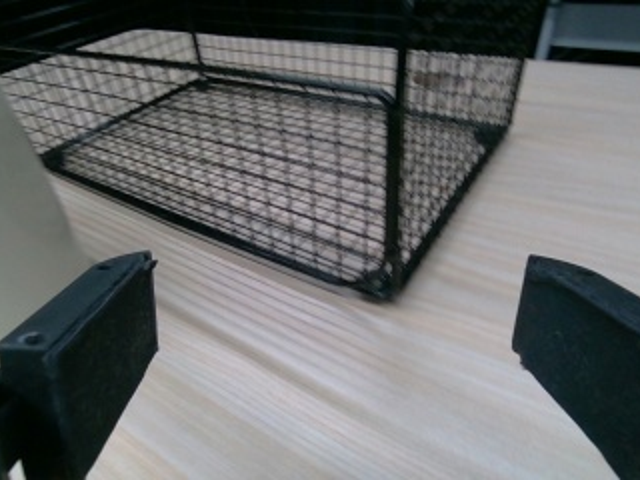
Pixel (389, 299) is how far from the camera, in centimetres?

20.9 cm.

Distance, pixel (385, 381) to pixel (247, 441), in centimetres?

6.0 cm.

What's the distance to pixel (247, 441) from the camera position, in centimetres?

16.4 cm.

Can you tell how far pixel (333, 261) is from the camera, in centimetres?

23.6 cm.

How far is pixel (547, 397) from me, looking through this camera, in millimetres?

173 mm.

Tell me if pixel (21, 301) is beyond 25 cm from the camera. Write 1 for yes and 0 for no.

0

